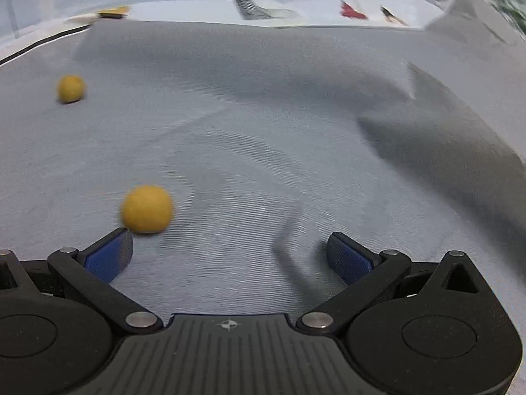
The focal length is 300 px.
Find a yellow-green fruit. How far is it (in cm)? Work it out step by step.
Pixel: (147, 207)
Endpoints: (147, 185), (147, 233)
Span in pixels = 233 - 185 = 48 px
Actual span: about 2.5 cm
Depth = focal length * actual span / span in pixels = 300 * 2.5 / 48 = 15.6 cm
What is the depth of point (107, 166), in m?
0.187
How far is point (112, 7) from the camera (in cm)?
38.1
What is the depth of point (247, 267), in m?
0.140
